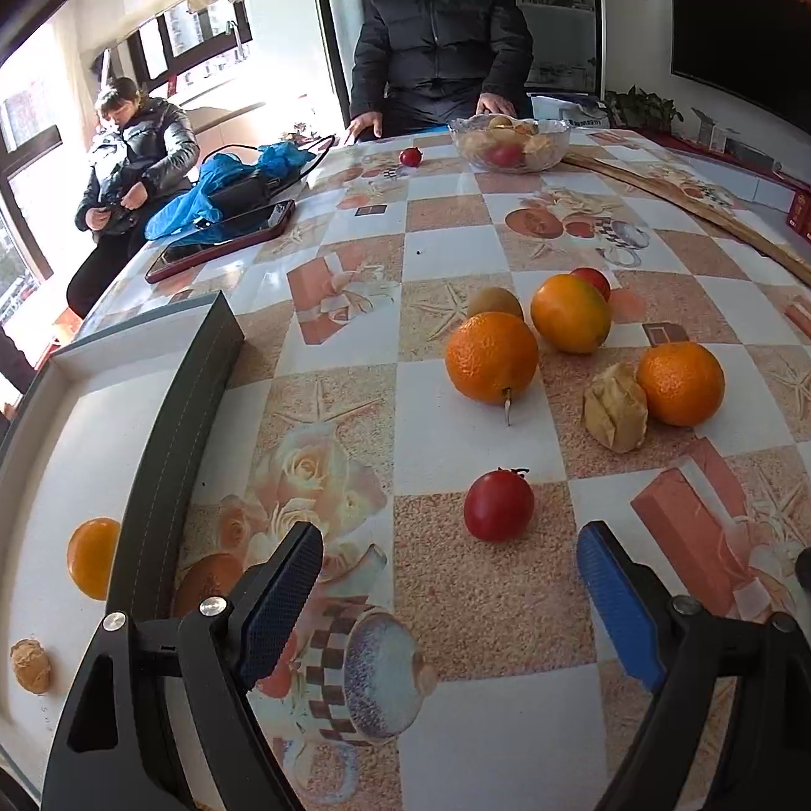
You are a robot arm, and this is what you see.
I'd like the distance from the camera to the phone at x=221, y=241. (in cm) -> about 27.9 cm
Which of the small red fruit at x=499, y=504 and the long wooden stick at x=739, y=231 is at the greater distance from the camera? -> the long wooden stick
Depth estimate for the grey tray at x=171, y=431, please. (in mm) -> about 135 mm
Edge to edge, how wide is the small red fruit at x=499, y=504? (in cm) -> about 2.2 cm
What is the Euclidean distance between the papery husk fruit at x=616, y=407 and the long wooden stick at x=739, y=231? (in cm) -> about 27.2 cm
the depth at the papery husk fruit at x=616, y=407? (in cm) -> about 12.4 cm
